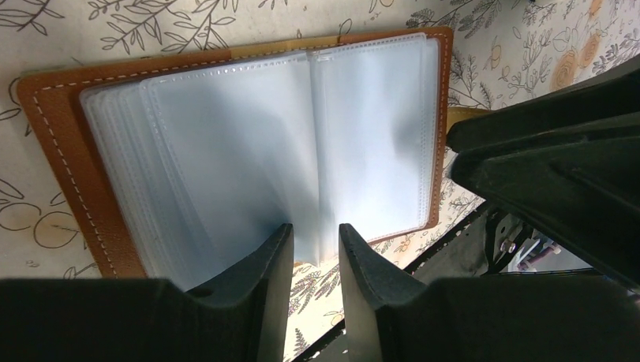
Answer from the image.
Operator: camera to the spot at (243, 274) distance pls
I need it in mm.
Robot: ~86 mm.
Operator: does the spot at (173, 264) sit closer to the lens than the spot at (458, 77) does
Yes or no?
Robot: Yes.
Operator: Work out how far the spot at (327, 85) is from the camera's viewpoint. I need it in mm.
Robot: ~128 mm.
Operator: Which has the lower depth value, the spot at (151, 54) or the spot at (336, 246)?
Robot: The spot at (151, 54).
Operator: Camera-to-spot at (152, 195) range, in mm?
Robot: ~111 mm.
